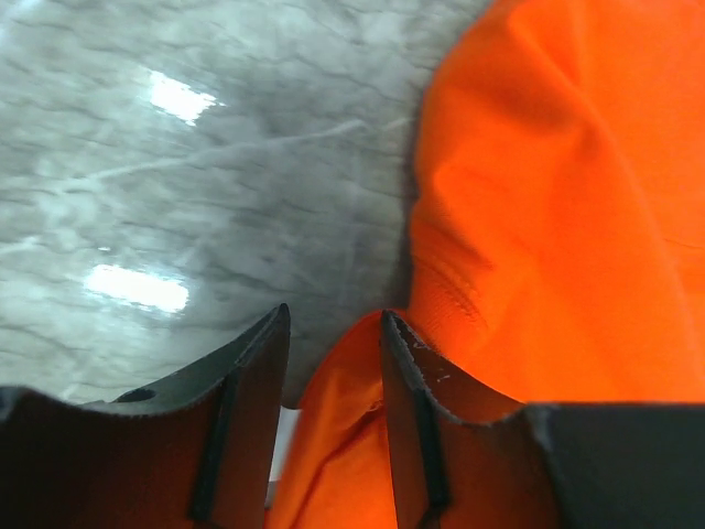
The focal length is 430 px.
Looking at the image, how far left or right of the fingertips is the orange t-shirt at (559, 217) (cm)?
Right: 8 centimetres.
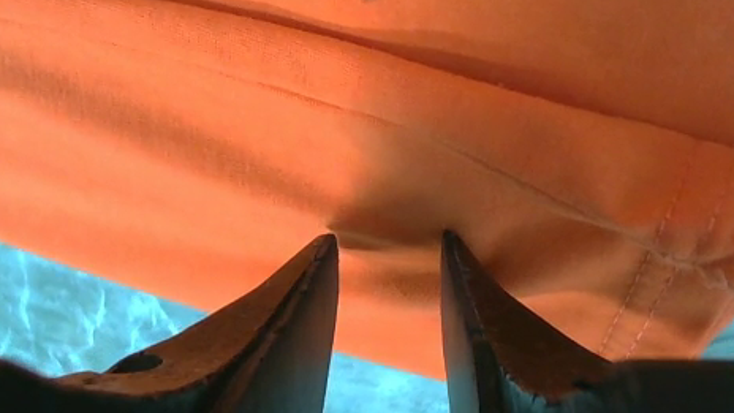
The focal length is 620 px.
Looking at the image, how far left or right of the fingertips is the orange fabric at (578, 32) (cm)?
Right: 3 centimetres.
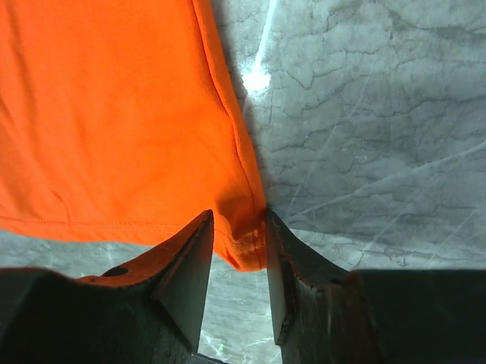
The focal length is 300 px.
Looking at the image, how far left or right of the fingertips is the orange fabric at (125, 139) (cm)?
Left: 6 centimetres.
